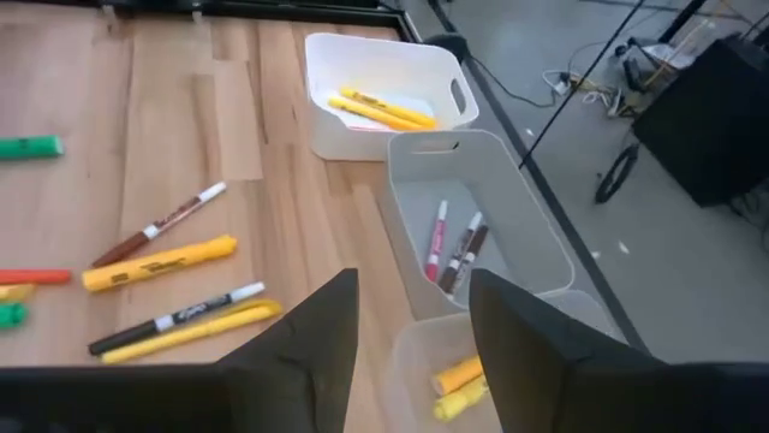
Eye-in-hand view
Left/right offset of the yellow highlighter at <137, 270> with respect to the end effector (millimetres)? left: 217 mm
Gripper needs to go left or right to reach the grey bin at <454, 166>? right
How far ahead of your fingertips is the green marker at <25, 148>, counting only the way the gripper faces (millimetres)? 270 mm
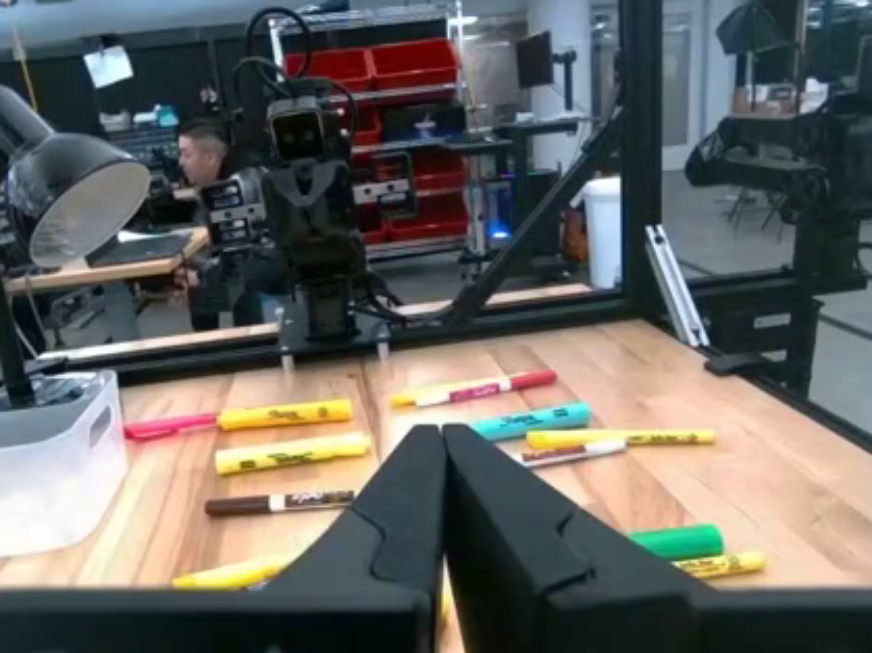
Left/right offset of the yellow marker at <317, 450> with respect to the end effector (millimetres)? left: 64 mm
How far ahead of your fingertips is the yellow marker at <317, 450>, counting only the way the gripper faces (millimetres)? 372 mm
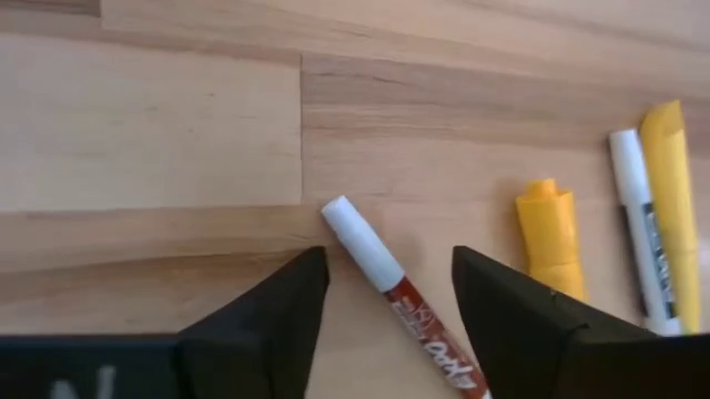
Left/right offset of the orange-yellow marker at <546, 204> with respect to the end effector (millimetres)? right: 44 mm
